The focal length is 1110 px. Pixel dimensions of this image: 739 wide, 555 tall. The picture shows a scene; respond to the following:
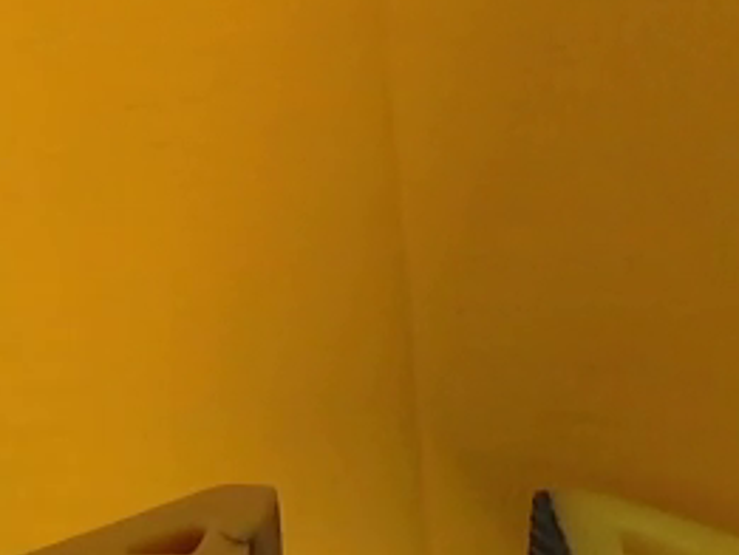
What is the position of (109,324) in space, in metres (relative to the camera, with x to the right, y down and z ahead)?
(-0.030, 0.005, 0.129)

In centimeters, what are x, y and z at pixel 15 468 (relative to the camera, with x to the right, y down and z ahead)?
(-4.2, 2.2, 13.7)

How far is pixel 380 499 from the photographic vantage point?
0.115 m

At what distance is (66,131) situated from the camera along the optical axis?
0.422ft

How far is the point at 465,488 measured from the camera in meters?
0.110

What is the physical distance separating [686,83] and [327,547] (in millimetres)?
60

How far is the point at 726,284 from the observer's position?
96mm

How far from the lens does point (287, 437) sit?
0.391 feet

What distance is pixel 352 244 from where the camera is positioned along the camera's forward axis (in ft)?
0.371

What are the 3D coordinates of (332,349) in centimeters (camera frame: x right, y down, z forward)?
(-0.4, 0.7, 11.5)

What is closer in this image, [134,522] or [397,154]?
[134,522]

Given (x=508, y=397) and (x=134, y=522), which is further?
(x=508, y=397)

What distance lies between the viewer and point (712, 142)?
0.310ft

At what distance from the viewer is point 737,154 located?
94 mm

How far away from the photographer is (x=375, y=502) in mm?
115

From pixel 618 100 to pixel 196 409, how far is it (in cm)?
5.7

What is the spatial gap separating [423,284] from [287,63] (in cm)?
2.7

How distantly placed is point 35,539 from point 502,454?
0.202 feet

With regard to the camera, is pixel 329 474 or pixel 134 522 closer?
pixel 134 522

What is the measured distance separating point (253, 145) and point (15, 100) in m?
0.034

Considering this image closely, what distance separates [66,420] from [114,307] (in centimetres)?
1.5
